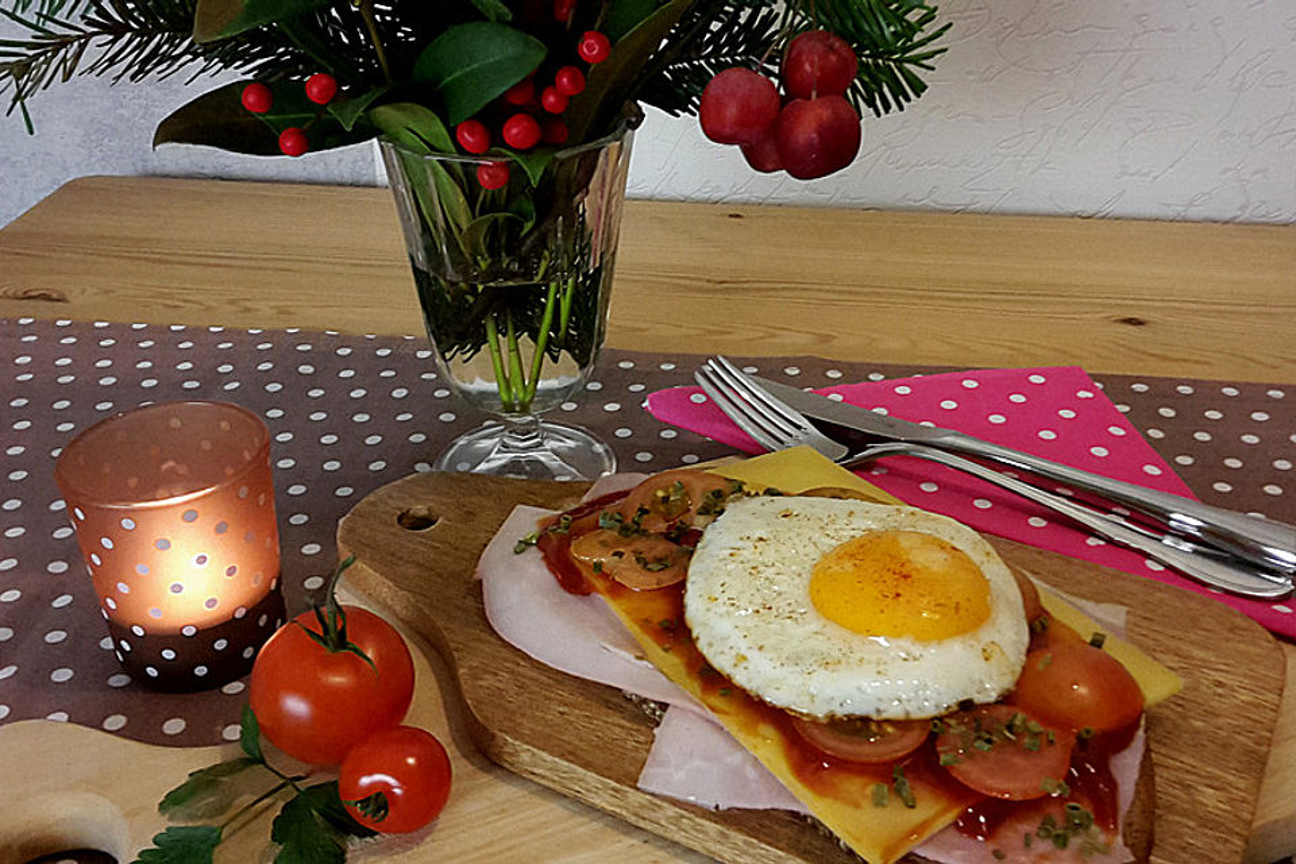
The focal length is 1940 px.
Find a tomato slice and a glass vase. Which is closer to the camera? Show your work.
Tomato slice: pixel (1005, 752), depth ~ 52.8 cm
Glass vase: pixel (515, 292), depth ~ 64.4 cm
Compare the depths: 52.8 < 64.4
Answer: tomato slice
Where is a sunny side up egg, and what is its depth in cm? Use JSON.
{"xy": [855, 608], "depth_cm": 55.9}
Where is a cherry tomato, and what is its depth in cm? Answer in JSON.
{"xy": [330, 687], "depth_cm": 54.4}
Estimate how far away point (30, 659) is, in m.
0.61
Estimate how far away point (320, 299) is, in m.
0.84
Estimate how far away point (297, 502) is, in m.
0.68
